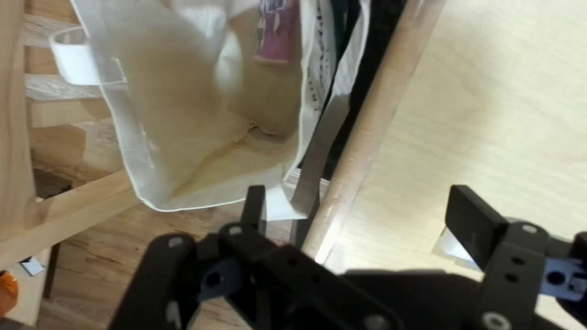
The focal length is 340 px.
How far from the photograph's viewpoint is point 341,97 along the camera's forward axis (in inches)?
13.42

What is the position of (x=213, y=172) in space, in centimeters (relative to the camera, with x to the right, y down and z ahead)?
(-8.4, 0.6, 34.4)

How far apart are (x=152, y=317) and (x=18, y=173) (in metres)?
0.274

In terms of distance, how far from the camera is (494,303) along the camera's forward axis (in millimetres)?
75

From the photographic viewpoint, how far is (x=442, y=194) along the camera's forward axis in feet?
1.037

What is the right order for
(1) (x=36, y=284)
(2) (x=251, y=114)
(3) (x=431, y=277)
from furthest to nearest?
(1) (x=36, y=284)
(2) (x=251, y=114)
(3) (x=431, y=277)

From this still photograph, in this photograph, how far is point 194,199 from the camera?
0.304 metres

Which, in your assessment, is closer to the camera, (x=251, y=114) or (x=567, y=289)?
(x=567, y=289)

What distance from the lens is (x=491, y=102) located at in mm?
292

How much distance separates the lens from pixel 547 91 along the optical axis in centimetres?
28.7

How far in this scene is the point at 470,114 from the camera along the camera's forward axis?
0.969 ft

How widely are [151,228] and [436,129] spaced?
3.748ft

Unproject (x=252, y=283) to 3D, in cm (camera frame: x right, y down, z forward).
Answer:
(-1.3, 3.5, 10.1)

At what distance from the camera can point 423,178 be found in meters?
0.313

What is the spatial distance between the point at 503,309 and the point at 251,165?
274 millimetres

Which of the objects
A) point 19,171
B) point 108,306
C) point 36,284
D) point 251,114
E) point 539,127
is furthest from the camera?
point 108,306

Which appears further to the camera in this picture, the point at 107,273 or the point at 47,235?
the point at 107,273

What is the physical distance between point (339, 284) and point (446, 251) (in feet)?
0.946

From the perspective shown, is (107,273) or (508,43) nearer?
(508,43)

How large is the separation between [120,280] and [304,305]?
1428 millimetres

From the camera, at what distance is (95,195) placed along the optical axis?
36.4 centimetres

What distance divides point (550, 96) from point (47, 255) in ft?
4.701

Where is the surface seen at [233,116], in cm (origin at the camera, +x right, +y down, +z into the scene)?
(-10.7, -8.5, 57.7)
